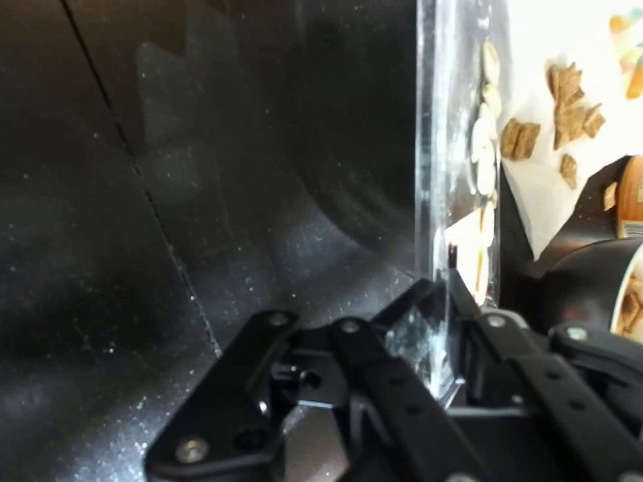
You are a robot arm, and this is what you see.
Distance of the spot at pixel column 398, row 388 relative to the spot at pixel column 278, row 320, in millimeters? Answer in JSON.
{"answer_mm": 41}
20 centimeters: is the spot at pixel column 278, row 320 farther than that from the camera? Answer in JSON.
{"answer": false}
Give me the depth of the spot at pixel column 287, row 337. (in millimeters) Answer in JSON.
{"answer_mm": 119}
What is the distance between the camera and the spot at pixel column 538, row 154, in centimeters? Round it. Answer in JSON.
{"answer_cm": 28}
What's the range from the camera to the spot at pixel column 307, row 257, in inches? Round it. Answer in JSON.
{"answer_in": 7}
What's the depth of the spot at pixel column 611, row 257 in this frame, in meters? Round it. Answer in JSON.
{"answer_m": 0.24}
